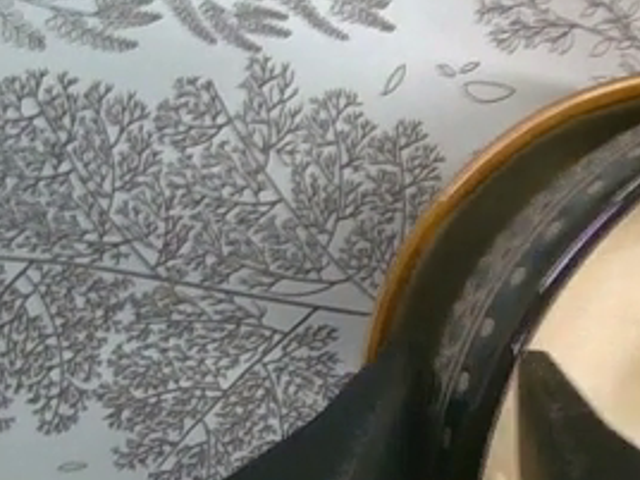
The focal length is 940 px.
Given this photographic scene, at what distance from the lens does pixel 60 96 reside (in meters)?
0.21

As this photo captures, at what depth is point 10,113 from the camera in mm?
208

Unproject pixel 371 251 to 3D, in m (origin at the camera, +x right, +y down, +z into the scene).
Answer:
(0.012, 0.003, 0.213)

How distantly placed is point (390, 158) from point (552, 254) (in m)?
0.10

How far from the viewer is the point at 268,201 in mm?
211

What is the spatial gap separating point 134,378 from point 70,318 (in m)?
0.02

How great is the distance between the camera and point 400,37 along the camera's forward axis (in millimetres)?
204

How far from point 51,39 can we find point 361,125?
2.61 inches

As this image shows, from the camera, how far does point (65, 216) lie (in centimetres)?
21.2

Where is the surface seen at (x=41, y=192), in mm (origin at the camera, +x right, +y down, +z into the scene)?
(-58, -10, 211)

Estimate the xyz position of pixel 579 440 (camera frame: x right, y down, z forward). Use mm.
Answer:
(28, 22, 98)

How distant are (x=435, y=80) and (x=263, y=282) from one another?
5.9 centimetres

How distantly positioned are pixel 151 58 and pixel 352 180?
4.9cm

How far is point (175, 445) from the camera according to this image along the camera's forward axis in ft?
0.73

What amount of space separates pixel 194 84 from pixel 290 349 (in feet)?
0.20

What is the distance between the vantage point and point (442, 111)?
20.7 centimetres

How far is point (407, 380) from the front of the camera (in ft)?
0.41

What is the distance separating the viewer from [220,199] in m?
0.21
